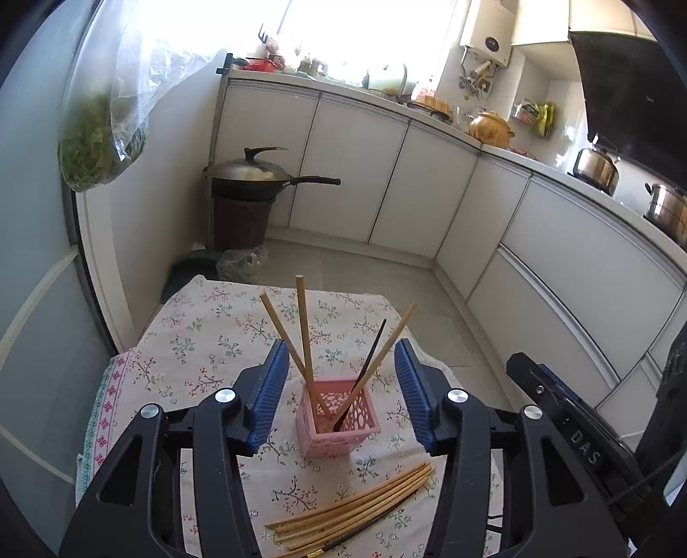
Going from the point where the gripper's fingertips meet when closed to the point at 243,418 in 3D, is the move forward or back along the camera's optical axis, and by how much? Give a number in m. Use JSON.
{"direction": "back", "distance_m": 0.055}

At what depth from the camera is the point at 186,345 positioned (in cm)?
37.1

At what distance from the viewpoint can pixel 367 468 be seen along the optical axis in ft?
0.965

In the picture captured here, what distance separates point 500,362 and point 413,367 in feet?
3.288

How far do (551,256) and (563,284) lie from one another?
10.9 centimetres

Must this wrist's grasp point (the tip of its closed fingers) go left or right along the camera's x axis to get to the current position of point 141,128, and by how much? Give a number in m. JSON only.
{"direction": "left", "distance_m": 0.169}

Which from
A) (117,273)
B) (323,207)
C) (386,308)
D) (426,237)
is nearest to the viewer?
(117,273)

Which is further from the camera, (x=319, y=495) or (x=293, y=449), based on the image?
(x=293, y=449)

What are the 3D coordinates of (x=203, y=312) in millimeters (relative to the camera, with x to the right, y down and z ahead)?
(-257, 59, 436)

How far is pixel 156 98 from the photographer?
0.468 feet

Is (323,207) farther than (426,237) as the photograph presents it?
No

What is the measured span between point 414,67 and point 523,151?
0.876 metres

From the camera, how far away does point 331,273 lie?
47.08 inches

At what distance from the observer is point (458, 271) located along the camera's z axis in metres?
1.207

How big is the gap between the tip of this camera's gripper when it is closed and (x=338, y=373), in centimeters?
31.2

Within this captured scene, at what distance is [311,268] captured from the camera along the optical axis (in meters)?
1.189

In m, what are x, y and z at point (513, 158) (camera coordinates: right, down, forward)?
(0.705, -0.505, 0.846)

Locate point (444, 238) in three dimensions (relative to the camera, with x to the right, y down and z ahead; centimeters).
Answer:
(55.0, -22.7, 136.0)

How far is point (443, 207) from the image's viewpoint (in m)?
1.247

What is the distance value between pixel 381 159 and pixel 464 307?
2.571ft

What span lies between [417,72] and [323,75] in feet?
2.031

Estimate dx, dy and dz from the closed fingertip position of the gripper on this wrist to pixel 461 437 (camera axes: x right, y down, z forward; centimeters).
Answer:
(3.6, 1.3, -6.7)

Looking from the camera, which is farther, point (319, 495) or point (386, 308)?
point (386, 308)

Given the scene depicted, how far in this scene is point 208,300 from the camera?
47.0 centimetres

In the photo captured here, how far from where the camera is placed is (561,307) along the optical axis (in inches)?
24.28

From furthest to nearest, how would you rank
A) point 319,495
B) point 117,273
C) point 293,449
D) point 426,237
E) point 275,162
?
point 426,237
point 275,162
point 117,273
point 293,449
point 319,495

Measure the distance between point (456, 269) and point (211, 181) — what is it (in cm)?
113.3
